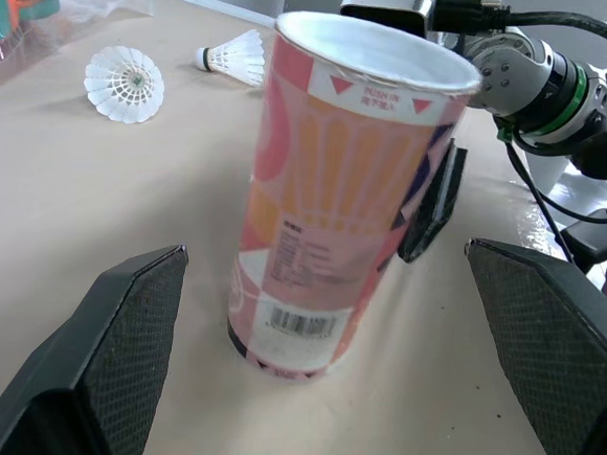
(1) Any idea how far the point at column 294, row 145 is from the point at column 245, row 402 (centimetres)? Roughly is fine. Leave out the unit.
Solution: 11
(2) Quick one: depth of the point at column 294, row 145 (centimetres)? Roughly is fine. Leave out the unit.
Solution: 13
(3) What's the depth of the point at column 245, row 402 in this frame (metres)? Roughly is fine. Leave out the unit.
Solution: 0.18
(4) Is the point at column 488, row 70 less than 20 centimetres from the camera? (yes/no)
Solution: no
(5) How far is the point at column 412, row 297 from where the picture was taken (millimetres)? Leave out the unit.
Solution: 253
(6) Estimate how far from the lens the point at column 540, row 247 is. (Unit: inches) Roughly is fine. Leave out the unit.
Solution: 13
